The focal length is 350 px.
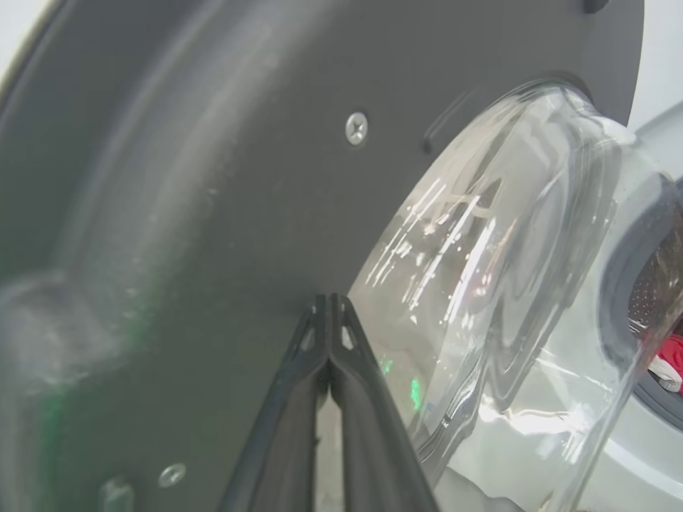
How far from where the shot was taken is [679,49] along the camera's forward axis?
30.3cm

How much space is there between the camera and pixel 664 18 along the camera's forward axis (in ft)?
1.00

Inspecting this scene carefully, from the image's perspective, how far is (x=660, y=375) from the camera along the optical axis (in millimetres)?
408

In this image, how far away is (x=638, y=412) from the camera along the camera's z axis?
1.369 feet

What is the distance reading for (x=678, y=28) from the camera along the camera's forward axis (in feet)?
0.98

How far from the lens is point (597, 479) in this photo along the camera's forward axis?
1.480 ft

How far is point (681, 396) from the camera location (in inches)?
15.58
